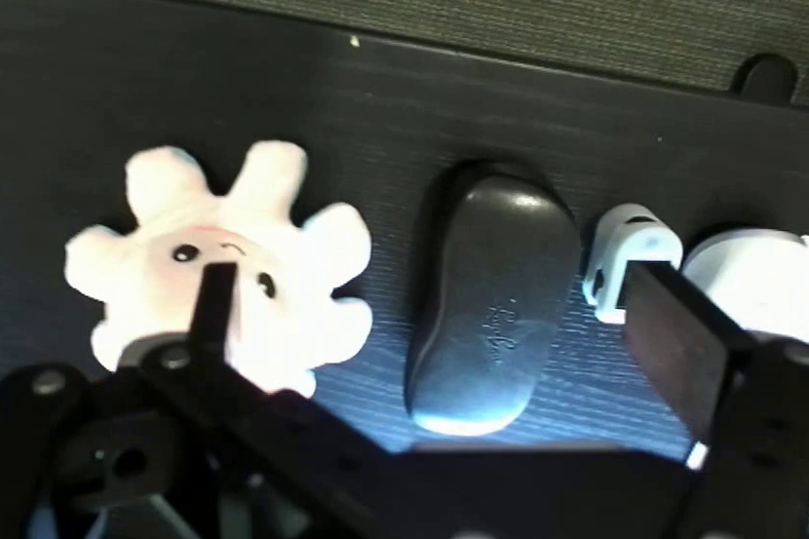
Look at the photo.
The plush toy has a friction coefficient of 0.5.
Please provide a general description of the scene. A pale plush toy with a simple face, a black glasses case and two white objects lie on a dark surface with a wood-grain texture. The dark parts of a gripper extend into view along the bottom, and a textured greenish-grey material is visible at the top.
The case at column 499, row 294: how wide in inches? Approx. 3.0 inches.
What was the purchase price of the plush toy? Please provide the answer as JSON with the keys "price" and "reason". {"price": null, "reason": "The price of the plush toy cannot be determined from the photo."}
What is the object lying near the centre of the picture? It appears to be a black glasses case.
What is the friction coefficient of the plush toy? It is 0.5.
